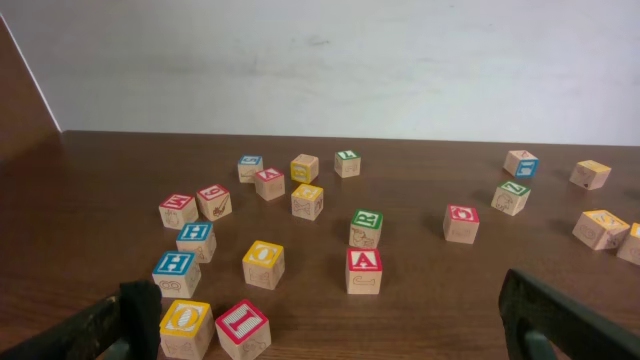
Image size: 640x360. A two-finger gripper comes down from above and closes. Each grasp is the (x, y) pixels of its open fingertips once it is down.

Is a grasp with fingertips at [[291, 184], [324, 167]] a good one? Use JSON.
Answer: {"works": true}

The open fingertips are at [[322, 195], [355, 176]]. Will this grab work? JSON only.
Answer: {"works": false, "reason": "misses"}

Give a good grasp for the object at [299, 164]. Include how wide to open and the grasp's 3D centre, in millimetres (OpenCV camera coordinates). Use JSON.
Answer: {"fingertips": [[282, 171], [326, 179]], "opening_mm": 69, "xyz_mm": [-23, -8, 481]}

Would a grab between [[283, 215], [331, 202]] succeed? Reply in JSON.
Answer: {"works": true}

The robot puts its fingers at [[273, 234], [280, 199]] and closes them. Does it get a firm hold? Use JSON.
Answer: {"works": false, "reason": "misses"}

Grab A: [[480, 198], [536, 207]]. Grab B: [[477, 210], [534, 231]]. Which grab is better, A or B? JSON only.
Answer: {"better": "A", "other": "misses"}

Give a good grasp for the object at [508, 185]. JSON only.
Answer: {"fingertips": [[485, 196], [532, 210]]}

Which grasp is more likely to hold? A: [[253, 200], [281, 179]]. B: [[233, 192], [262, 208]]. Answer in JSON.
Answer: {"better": "A", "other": "misses"}

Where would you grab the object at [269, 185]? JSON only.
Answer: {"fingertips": [[248, 201], [288, 179]]}

